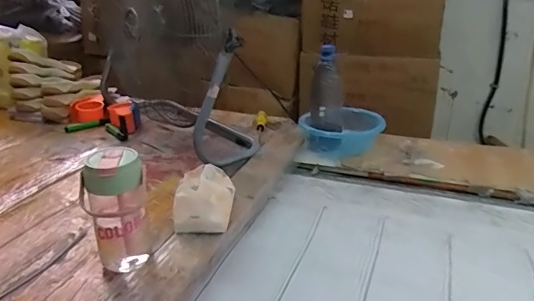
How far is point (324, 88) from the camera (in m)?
1.07
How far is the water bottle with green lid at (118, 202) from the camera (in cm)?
68.2
